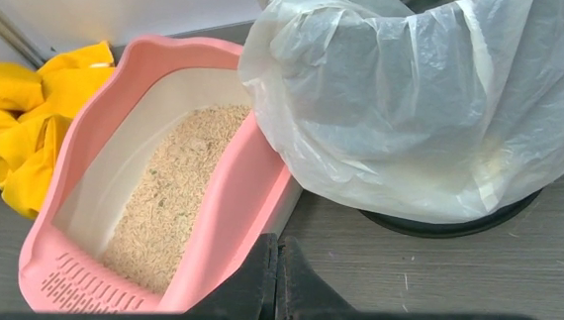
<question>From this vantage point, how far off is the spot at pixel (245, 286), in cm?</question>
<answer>It's roughly 9.4cm from the lens.</answer>
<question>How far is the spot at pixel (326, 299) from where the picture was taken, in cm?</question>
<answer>It's roughly 8.8cm from the lens.</answer>
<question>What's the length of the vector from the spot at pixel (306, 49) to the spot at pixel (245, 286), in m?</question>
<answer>My estimate is 0.194m.</answer>
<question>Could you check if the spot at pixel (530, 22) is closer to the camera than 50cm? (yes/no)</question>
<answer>Yes</answer>
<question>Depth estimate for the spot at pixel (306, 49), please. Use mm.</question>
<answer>Somewhere near 262mm.</answer>
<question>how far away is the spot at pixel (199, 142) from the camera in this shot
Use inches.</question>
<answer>It's about 22.9in away.</answer>
